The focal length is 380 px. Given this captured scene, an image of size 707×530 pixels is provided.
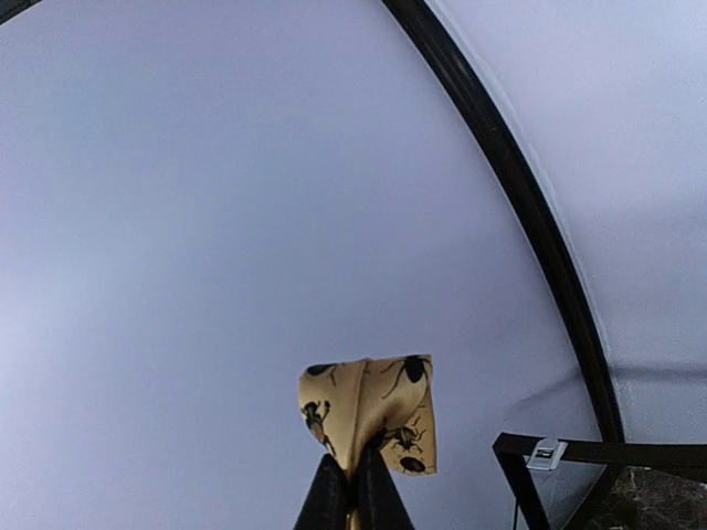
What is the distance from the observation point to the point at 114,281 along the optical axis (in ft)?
0.82

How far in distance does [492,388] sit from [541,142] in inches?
10.84

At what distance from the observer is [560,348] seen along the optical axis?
1.471 ft

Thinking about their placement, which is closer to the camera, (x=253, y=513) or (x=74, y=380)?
(x=74, y=380)

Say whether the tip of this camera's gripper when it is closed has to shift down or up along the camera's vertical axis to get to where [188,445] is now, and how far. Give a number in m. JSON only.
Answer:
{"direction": "down", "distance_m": 0.091}

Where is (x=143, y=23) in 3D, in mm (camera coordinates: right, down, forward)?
(-180, -217, 258)

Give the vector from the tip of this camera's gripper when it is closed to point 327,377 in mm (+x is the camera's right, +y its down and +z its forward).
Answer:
(-7, -24, 8)

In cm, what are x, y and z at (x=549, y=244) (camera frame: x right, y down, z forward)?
(24.1, -2.5, 40.0)

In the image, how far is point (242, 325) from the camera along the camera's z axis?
289 mm

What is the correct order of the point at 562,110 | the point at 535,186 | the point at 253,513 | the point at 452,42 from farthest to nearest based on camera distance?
the point at 535,186 → the point at 452,42 → the point at 562,110 → the point at 253,513

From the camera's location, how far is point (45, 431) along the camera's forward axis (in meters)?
0.22

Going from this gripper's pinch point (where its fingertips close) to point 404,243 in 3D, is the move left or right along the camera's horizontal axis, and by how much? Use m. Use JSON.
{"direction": "right", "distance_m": 0.054}

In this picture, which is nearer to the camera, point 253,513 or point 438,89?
point 253,513

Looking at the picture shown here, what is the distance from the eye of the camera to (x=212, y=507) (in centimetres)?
26.8

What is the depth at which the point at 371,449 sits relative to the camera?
0.09m

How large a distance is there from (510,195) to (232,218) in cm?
30.2

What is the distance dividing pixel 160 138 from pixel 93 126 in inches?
2.38

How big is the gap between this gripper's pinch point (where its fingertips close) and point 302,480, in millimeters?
252

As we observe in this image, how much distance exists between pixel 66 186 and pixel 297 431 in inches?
10.92

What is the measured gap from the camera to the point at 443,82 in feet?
1.21

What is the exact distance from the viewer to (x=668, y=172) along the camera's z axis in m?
0.24

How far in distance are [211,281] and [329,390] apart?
210 millimetres

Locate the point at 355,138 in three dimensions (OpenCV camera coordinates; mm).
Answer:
(10, -117, 334)

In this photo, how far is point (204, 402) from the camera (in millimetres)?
274

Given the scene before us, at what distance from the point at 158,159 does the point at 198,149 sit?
33 millimetres

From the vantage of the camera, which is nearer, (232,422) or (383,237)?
(232,422)

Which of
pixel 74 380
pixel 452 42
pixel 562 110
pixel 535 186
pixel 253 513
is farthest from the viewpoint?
pixel 535 186
